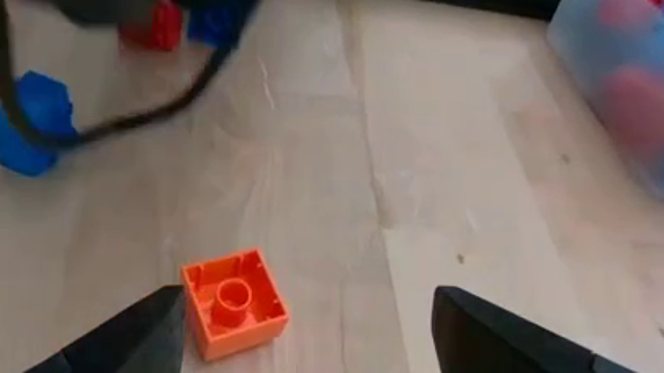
The spot at (94, 138) or the orange block at (234, 305): which one is farther away from the camera? Answer in a sentence.
The spot at (94, 138) is further.
Out of the spot at (54, 224) and the spot at (108, 115), which is closer in? Tell me briefly.
The spot at (54, 224).
What distance is there between the orange block at (234, 305) and the spot at (94, 138)? Tell me briefly.
approx 11.5 cm
am i right that the spot at (291, 254) is further from camera than the spot at (463, 95)
no
How far back from the lens is the spot at (537, 337)? Tell me briefly.
8.4 cm from the camera.
